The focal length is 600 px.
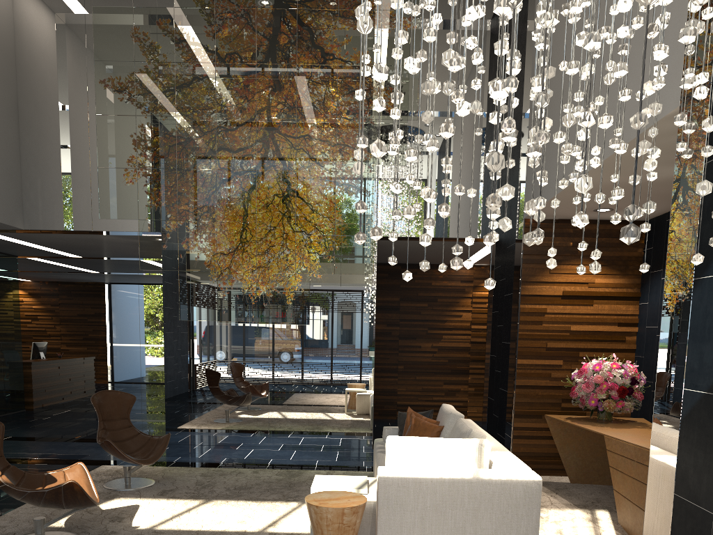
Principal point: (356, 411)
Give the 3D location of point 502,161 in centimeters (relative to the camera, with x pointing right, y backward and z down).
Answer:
(35, -145, -60)

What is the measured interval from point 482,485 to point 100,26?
660cm

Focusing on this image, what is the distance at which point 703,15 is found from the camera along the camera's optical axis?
5.42 feet

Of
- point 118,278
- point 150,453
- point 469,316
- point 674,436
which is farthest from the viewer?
point 118,278

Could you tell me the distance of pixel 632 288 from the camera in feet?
21.2

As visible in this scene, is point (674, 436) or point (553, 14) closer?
point (553, 14)

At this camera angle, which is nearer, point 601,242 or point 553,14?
point 553,14

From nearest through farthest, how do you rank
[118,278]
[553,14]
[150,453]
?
[553,14] → [150,453] → [118,278]

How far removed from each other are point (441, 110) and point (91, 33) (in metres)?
4.48

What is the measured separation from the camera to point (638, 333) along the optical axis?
649 centimetres

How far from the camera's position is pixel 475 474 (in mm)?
3785

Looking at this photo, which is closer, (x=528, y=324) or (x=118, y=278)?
(x=528, y=324)

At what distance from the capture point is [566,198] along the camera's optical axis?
17.8 ft

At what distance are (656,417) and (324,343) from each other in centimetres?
511

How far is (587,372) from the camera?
19.1ft

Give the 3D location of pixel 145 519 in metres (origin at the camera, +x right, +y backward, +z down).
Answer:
(-1.72, -4.91, 0.88)

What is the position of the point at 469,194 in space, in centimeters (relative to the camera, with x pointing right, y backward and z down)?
(44, -233, -84)

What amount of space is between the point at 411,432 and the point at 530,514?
2005 millimetres

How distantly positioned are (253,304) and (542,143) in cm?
586

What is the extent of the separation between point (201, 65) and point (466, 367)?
21.0 ft

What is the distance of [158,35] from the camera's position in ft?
21.8

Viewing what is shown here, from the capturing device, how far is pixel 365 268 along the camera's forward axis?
22.7 ft

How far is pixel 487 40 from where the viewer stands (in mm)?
7445
